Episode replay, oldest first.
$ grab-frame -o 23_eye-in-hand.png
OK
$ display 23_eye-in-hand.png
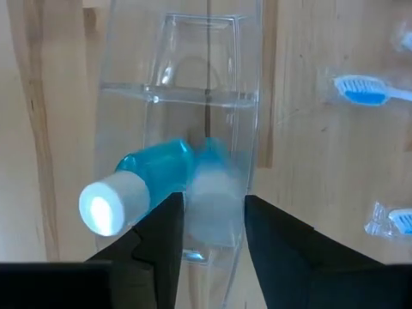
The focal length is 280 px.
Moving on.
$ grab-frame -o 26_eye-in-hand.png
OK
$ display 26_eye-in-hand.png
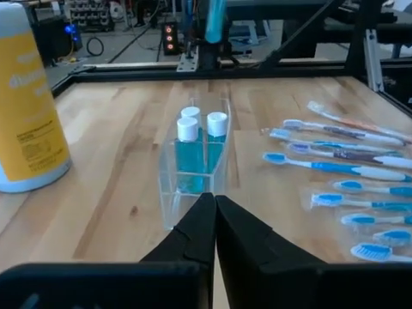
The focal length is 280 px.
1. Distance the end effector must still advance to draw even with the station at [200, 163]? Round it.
~21 centimeters.
